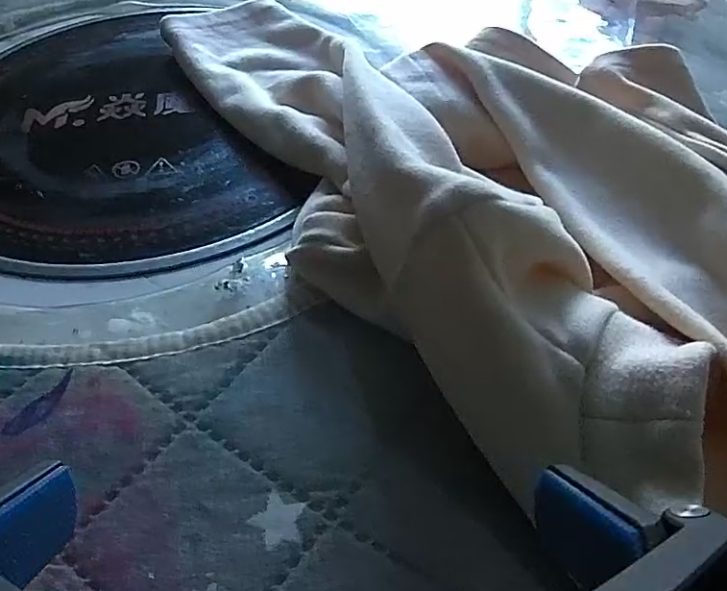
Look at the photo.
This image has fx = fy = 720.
- distance camera to the spot at pixel (x=134, y=491) (mm): 188
- measured depth of the spot at pixel (x=678, y=316) (mm): 192
- foreground pick, the spot at pixel (x=218, y=66) vs the spot at pixel (x=172, y=360): spot at pixel (x=172, y=360)
- Euclidean the spot at pixel (x=134, y=491)–the spot at pixel (x=666, y=530) (mm): 143
- the spot at pixel (x=666, y=530) or the spot at pixel (x=718, y=366) in front: spot at pixel (x=666, y=530)
- camera depth of the spot at pixel (x=559, y=371) (mm): 181
